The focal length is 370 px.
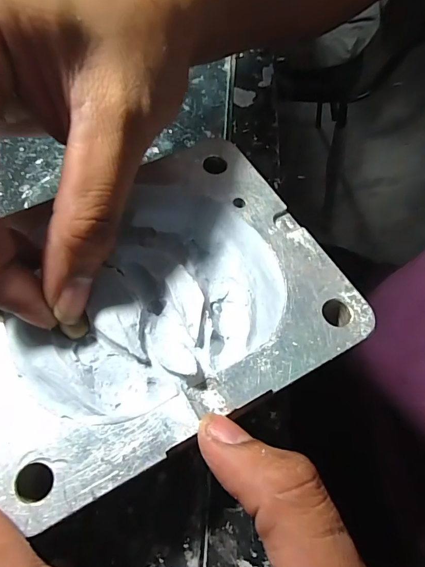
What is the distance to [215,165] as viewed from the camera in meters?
0.166

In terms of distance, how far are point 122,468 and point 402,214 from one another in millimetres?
1345

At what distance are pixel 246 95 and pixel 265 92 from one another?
1.4 centimetres

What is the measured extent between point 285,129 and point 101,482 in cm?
154.7

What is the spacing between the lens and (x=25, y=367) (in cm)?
11.0

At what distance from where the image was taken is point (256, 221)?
0.500 feet

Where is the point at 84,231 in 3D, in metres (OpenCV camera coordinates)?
(-0.038, -0.015, 0.104)

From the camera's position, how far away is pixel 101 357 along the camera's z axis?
4.68 inches

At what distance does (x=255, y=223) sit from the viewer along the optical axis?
15.2 cm

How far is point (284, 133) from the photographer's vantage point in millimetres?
1438

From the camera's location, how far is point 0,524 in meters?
0.085

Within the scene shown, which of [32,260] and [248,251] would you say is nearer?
[32,260]

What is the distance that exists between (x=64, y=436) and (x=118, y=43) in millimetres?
115

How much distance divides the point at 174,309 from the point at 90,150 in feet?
0.190

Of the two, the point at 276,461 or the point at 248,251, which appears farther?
the point at 248,251

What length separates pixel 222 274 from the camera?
14.2 centimetres

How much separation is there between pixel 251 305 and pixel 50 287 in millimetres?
68

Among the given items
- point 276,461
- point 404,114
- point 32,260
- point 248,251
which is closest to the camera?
point 276,461

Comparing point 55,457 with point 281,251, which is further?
point 281,251

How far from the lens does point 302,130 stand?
1.492 m

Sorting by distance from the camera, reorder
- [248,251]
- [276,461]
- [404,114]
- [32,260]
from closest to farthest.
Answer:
[276,461] < [32,260] < [248,251] < [404,114]

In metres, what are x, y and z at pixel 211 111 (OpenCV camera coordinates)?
(-0.002, -0.116, 0.256)

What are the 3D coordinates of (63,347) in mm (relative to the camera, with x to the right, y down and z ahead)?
(-49, 21, 114)
